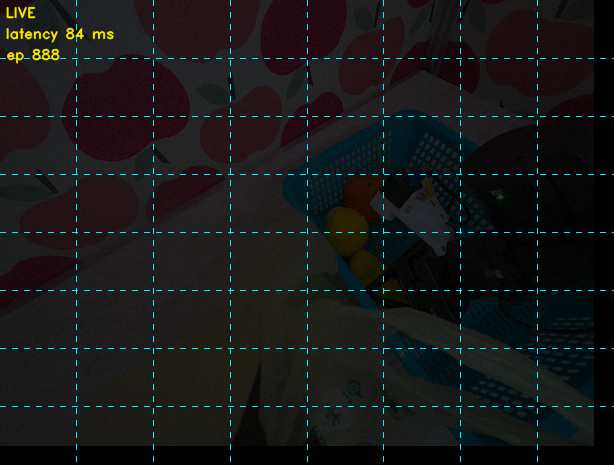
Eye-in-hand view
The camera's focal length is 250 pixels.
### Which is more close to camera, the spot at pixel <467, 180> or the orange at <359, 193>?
the spot at pixel <467, 180>

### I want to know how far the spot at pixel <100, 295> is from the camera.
418 mm

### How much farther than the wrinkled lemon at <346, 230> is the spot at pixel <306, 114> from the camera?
214 mm

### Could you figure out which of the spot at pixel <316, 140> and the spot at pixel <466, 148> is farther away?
the spot at pixel <316, 140>

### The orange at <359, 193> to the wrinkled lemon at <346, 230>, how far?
69 mm

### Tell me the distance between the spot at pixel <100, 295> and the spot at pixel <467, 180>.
547 mm

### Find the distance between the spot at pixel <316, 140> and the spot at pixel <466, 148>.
284 mm

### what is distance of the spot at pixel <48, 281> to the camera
458 mm

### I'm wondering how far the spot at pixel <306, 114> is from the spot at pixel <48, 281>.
635 mm

